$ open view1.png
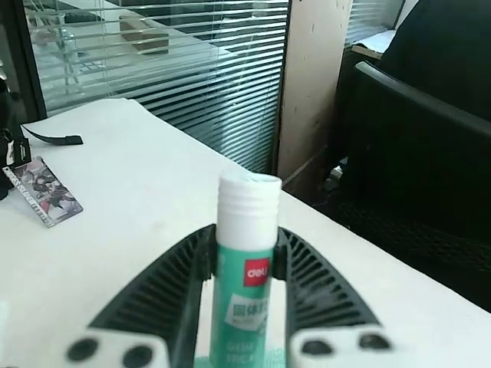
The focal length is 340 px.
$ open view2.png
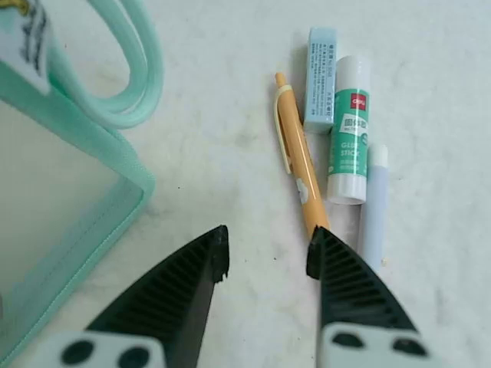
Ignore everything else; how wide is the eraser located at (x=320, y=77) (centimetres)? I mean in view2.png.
1.5 centimetres.
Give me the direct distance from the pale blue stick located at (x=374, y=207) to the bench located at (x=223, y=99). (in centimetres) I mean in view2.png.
10.4 centimetres.
